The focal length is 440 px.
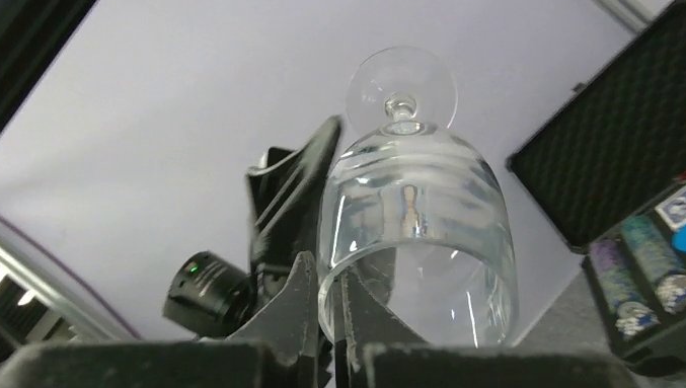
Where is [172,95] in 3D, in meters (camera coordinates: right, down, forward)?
(-0.298, -0.171, 0.765)

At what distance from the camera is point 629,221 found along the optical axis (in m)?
0.576

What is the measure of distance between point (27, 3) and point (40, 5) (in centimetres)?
6.0

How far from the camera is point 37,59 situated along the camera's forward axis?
213.1 centimetres

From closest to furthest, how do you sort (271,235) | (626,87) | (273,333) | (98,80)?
(273,333)
(271,235)
(626,87)
(98,80)

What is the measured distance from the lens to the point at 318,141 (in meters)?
0.234

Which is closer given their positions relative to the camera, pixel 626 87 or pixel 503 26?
pixel 626 87

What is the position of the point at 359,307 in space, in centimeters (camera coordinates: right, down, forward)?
(0.3, 2.5, 9.4)

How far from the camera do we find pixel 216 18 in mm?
758

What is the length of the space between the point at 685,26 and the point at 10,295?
4.402 m

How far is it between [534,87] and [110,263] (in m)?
0.822

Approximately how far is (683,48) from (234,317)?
2.214ft

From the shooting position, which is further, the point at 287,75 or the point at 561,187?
the point at 287,75

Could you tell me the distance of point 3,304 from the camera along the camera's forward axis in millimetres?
3447

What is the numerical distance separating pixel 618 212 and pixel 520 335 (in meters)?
0.249

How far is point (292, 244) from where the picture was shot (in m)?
0.230

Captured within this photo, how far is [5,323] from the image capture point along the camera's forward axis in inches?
142.01

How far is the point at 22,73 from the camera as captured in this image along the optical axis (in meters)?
2.102

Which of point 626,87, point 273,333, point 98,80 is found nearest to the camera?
point 273,333

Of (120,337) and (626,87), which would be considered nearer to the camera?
(626,87)

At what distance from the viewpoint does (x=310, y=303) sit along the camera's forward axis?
0.318 feet

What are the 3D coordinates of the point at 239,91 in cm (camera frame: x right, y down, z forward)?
(-18.1, -17.8, 76.7)

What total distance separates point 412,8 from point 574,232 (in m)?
0.453
